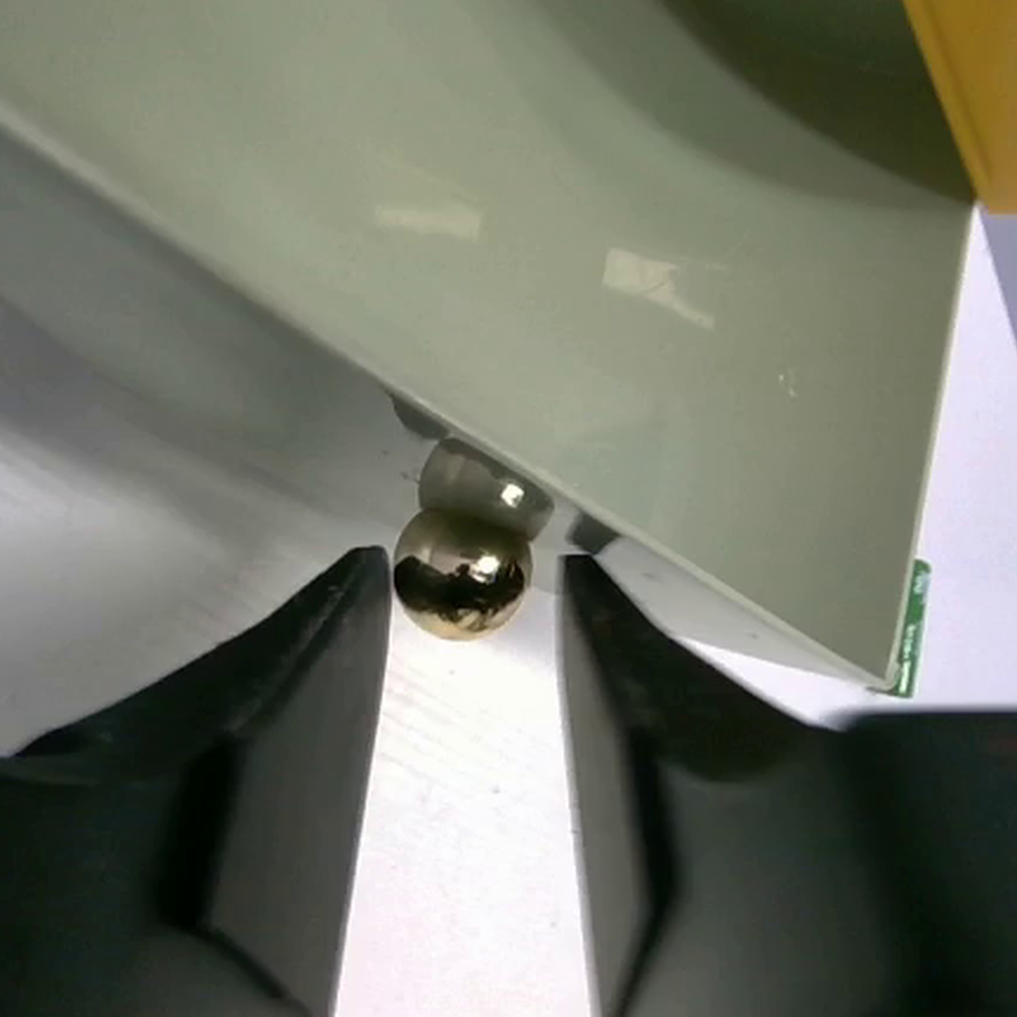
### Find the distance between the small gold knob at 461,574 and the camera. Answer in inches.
6 in

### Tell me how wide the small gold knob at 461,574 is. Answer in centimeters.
2 cm

